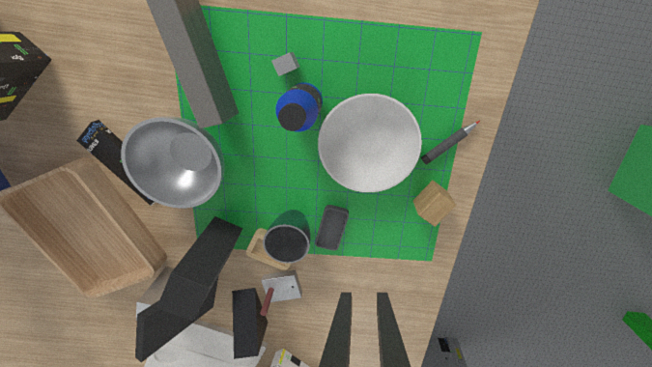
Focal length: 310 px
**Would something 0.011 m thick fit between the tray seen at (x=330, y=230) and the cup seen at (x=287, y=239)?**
Yep

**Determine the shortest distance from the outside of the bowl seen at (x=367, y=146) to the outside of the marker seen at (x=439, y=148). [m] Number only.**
0.023

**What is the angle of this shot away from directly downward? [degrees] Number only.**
25

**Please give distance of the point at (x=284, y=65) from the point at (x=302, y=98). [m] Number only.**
0.074

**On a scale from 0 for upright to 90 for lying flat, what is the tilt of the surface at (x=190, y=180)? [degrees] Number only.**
45

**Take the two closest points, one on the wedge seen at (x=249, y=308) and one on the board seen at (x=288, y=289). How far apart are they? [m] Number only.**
0.023

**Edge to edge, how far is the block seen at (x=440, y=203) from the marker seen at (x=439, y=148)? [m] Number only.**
0.033

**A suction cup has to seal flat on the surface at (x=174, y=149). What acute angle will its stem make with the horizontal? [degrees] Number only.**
87

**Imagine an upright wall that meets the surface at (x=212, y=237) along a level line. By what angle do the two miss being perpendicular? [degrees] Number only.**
90

